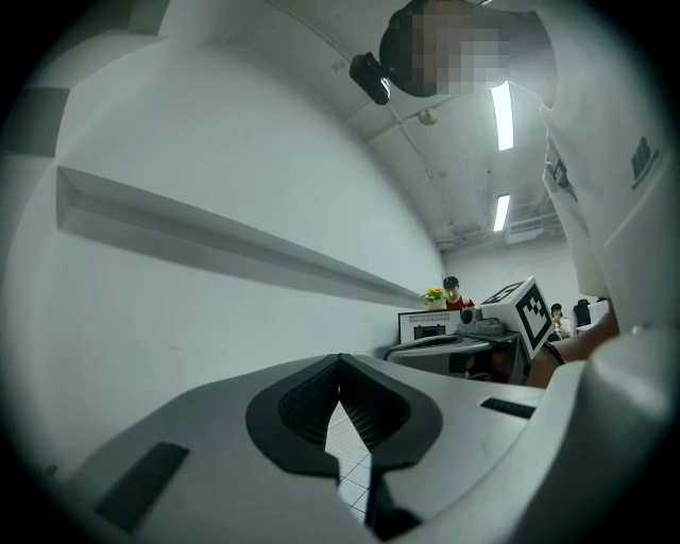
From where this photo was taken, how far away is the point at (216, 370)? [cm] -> 45 cm.
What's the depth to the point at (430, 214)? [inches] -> 107 in.
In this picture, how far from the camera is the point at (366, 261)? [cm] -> 99 cm.
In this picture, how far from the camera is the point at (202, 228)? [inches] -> 19 in.
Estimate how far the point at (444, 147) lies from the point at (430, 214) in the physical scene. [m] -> 1.25 m.
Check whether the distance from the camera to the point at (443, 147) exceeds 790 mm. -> Yes.
